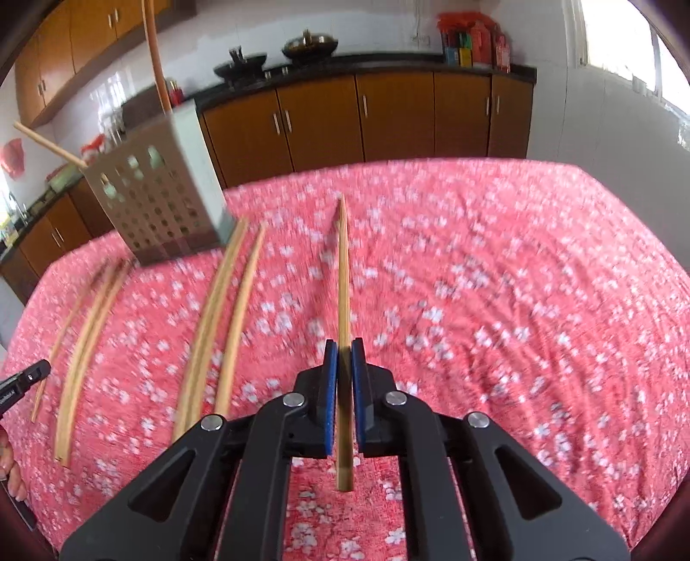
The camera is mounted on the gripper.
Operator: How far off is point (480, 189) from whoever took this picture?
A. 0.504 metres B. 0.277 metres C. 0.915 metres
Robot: B. 0.277 metres
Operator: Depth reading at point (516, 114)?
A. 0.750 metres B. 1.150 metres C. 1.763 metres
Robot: B. 1.150 metres
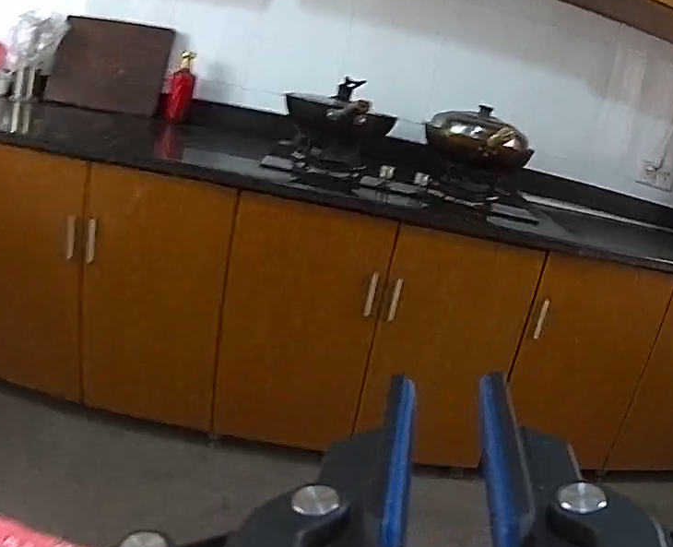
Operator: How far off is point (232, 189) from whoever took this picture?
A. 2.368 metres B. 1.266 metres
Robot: B. 1.266 metres
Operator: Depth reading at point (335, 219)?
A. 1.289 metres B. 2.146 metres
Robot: A. 1.289 metres
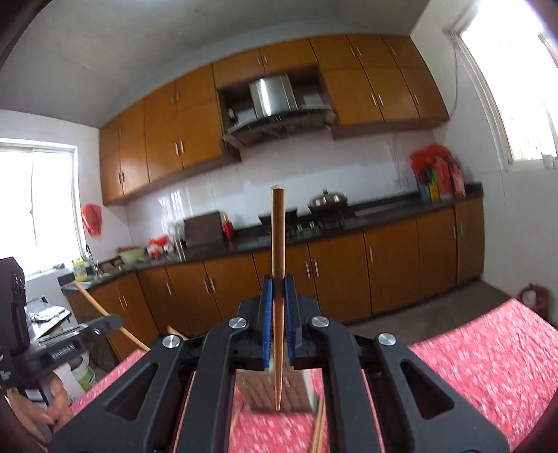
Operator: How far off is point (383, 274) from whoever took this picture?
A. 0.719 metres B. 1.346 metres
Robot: B. 1.346 metres
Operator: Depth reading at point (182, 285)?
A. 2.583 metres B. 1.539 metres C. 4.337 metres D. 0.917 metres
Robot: B. 1.539 metres
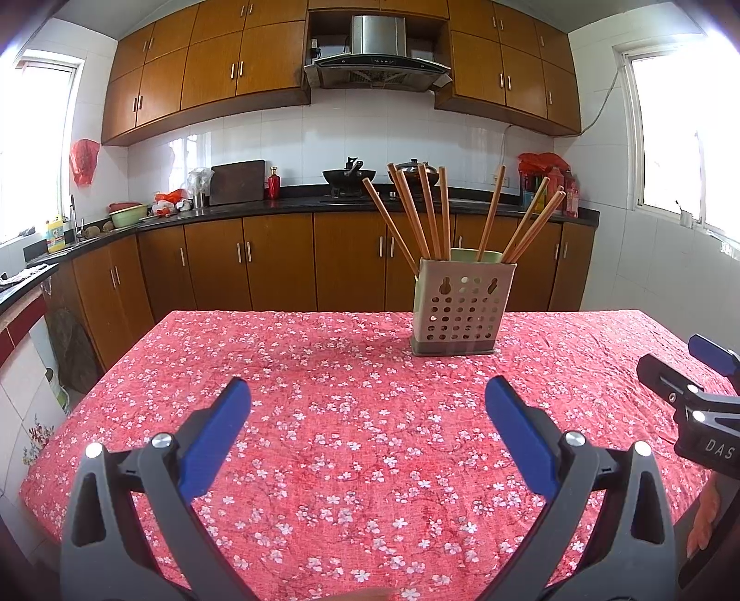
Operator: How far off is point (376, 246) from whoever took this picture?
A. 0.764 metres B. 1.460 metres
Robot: B. 1.460 metres
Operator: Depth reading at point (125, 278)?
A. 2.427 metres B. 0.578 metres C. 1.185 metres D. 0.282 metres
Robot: C. 1.185 metres
